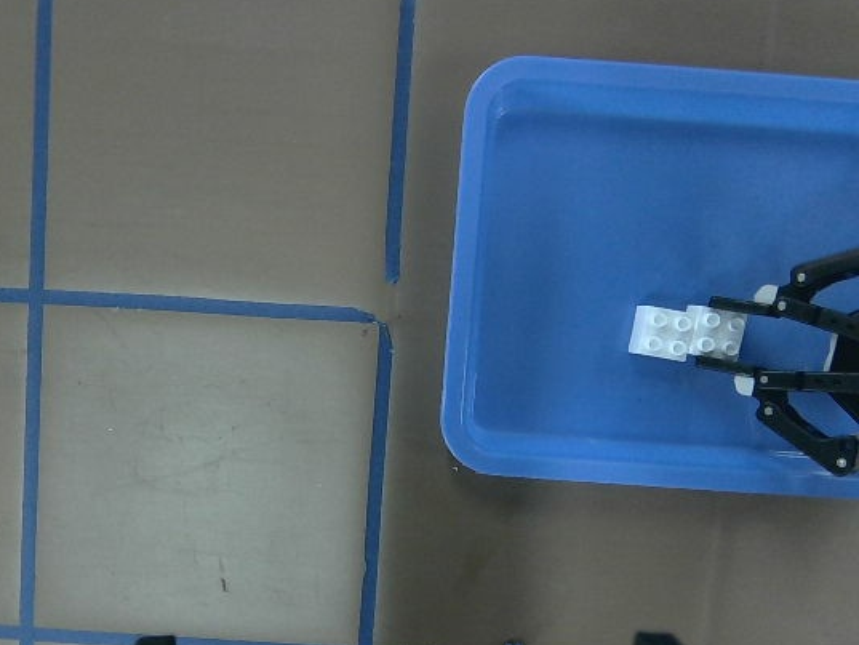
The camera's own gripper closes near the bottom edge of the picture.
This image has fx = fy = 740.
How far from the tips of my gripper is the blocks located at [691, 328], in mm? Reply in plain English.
Looks like 397 millimeters.

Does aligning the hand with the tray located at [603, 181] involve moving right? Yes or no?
Yes

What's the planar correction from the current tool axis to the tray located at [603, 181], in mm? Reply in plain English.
You'd move 154 millimeters right and 149 millimeters up.

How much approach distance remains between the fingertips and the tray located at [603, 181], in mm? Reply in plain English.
Looks like 358 millimeters.

